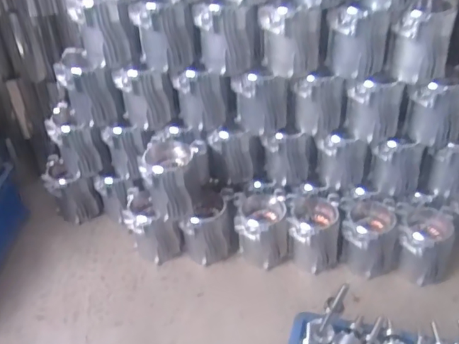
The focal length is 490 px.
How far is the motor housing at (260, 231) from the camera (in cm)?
108.7
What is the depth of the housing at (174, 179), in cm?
100.7
